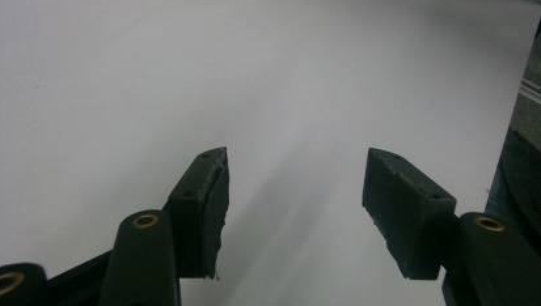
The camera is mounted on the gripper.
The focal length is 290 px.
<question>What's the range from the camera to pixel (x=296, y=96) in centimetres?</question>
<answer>21.9 cm</answer>
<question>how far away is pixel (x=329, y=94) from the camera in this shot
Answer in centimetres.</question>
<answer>22.3 cm</answer>
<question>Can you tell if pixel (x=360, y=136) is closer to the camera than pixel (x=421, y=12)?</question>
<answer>yes</answer>
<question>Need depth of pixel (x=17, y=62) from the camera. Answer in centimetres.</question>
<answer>20.7 cm</answer>
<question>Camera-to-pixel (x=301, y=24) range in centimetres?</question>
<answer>25.3 cm</answer>
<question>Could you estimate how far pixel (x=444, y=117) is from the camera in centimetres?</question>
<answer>22.7 cm</answer>
